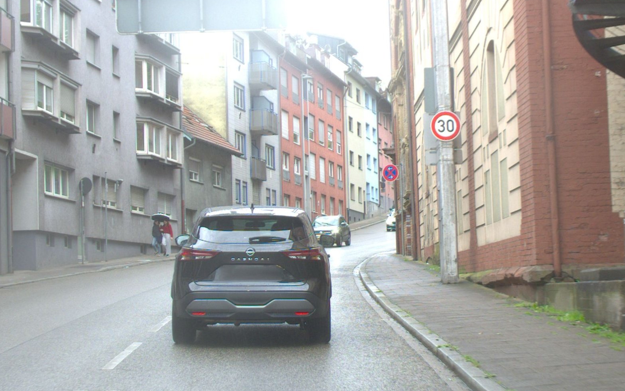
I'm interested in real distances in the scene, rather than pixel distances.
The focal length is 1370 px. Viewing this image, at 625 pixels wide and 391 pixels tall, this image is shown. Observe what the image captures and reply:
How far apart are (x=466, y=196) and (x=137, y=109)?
29.5m

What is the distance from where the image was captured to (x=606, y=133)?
19.7 meters

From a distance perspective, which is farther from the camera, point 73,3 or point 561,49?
point 73,3

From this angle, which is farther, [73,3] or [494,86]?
[73,3]

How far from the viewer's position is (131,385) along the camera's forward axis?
12.7 metres

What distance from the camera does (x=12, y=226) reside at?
4194 cm

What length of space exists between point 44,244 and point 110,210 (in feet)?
25.7

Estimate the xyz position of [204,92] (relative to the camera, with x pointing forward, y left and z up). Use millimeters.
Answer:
(75911, 6007, 5668)

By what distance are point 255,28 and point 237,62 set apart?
4796 centimetres

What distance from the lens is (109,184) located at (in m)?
54.1

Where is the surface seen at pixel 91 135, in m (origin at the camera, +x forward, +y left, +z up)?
(49.49, 7.99, 2.15)

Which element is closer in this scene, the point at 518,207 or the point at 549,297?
the point at 549,297

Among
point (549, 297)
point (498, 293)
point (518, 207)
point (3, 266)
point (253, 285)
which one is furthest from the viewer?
point (3, 266)

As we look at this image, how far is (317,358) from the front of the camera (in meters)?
14.8

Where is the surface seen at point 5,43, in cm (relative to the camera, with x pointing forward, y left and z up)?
(4058, 912, 449)

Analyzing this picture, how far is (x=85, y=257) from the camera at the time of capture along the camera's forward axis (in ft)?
165

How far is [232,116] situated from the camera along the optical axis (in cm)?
7557

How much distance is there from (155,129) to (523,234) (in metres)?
39.5

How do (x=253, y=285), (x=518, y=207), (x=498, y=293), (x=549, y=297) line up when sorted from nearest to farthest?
1. (x=253, y=285)
2. (x=549, y=297)
3. (x=518, y=207)
4. (x=498, y=293)

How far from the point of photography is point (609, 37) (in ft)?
59.8

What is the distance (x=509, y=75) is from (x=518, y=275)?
3388 millimetres

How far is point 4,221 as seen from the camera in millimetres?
41325

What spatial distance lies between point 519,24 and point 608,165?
332 cm
